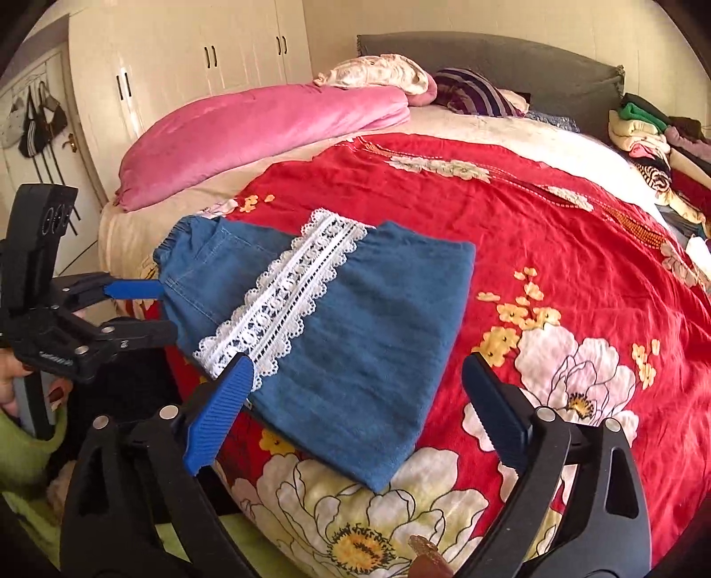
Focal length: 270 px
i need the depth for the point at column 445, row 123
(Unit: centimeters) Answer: 92.5
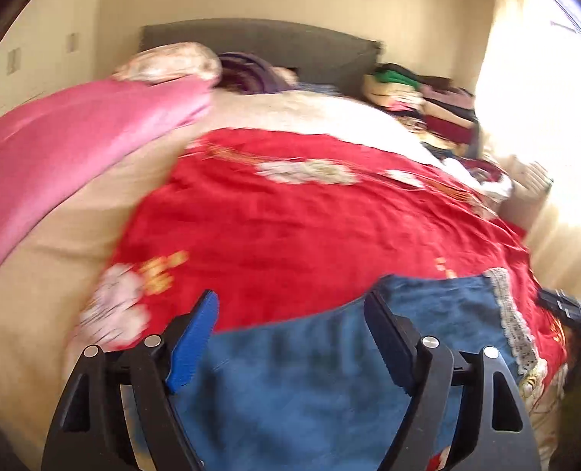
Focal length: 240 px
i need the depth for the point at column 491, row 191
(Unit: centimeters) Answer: 106.6
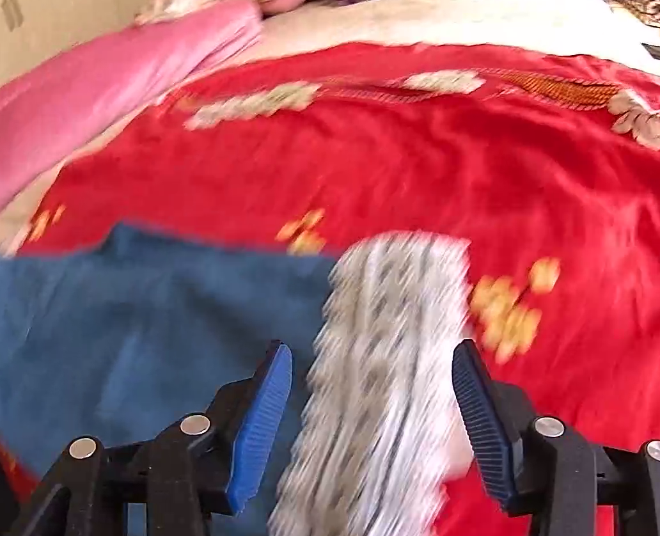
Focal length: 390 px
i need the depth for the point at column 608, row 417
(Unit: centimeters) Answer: 14.5
